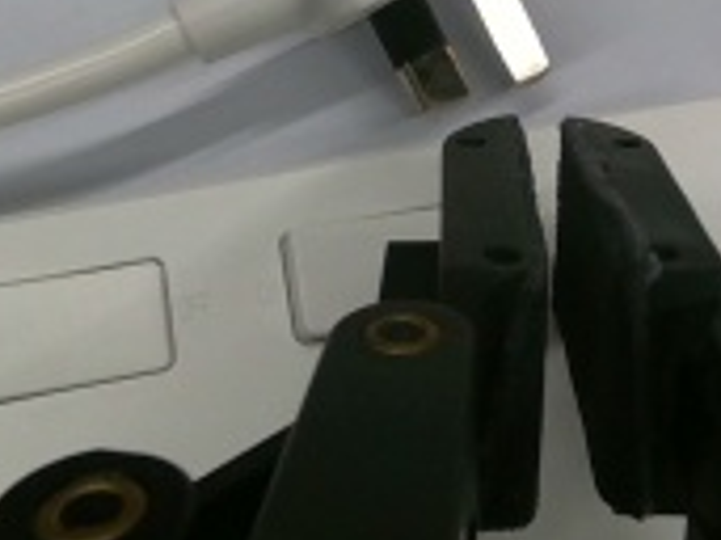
**Question:** Need depth of the white plastic power strip at (6, 360) from the camera.
**Answer:** 115 millimeters

**Question:** Need depth of the spot at pixel (537, 234) from the camera.
**Answer:** 83 millimeters

**Question:** Need depth of the spot at pixel (191, 149) from the camera.
**Answer:** 145 millimeters

**Question:** Need depth of the spot at pixel (162, 343) from the camera.
**Answer:** 114 millimeters

**Question:** Need depth of the spot at pixel (444, 377) from the camera.
**Answer:** 67 millimeters

**Question:** Need depth of the spot at pixel (503, 348) from the camera.
**Answer:** 77 millimeters

**Question:** What distance separates the spot at pixel (208, 364) from the camera?
**Answer:** 113 millimeters

